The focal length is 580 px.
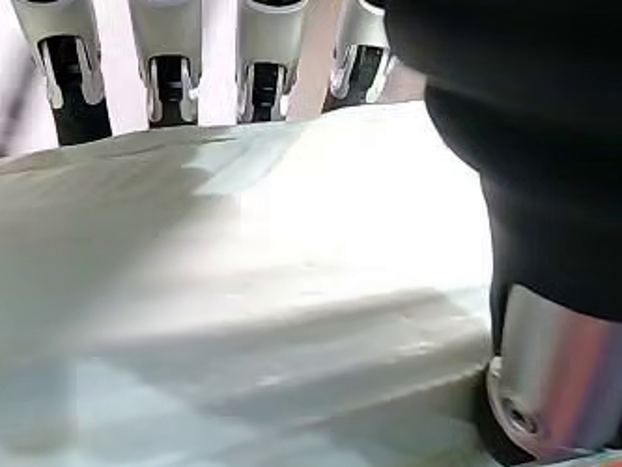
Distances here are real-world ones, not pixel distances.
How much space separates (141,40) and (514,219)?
0.112 meters

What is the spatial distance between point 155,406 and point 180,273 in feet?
0.074

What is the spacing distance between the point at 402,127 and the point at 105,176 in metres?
0.061

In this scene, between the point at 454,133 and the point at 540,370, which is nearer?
the point at 454,133

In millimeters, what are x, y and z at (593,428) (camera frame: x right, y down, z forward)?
(41, 29, 93)

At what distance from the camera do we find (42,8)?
0.358ft

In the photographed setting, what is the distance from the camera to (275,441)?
0.328 feet

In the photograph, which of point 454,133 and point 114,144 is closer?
point 454,133

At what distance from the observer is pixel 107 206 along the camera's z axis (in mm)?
101

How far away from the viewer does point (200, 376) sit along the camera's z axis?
95 millimetres

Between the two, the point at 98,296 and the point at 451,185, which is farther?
the point at 451,185

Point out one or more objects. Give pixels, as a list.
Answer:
- cabbage (81, 376)

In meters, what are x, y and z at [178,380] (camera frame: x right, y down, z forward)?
(-0.022, 0.024, 0.094)

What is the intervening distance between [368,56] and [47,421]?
102 millimetres

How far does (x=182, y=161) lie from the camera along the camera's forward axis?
10.8cm

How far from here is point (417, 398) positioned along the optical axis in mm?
105

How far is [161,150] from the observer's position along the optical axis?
0.361 ft

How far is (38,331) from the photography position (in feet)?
0.267
